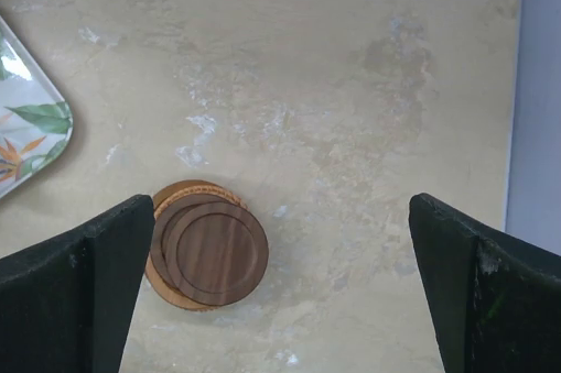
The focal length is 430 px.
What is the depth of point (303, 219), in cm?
46.2
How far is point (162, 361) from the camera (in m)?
0.423
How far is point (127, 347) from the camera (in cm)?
42.2
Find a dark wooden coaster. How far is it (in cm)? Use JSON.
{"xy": [218, 249], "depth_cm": 38.0}
